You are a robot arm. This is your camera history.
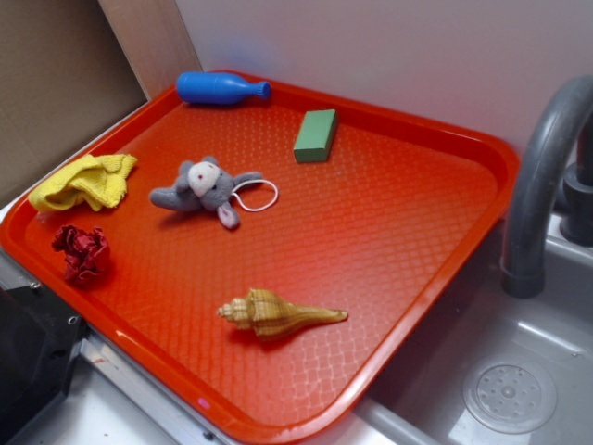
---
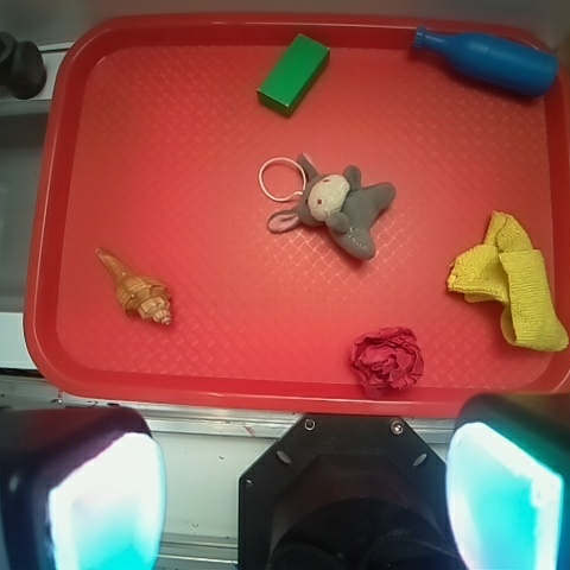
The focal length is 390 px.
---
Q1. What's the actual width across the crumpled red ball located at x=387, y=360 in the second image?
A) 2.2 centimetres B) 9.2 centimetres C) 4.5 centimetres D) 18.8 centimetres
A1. C) 4.5 centimetres

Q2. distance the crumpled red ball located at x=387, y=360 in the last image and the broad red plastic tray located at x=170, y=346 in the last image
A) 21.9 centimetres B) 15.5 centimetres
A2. B) 15.5 centimetres

